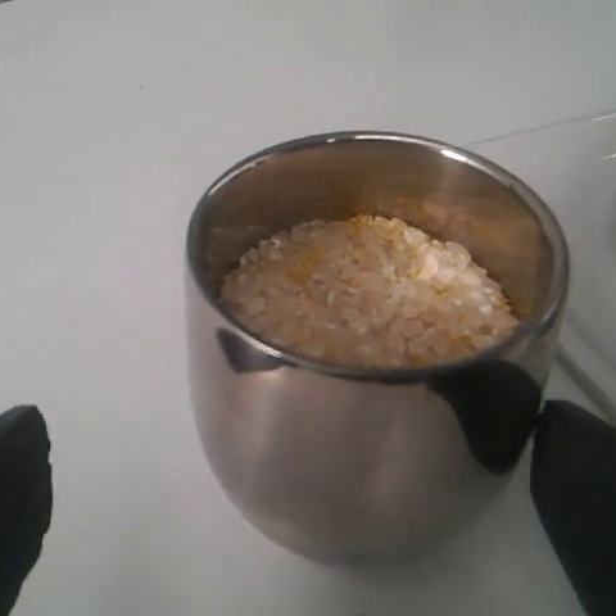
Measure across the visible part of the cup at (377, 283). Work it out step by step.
Physical size ≈ 9.0 cm
Edges: (377, 131), (377, 565)
Size in pixels = 565 - 131 = 434 px
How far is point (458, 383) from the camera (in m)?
0.097
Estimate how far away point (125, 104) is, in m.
0.312
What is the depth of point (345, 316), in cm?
12.7
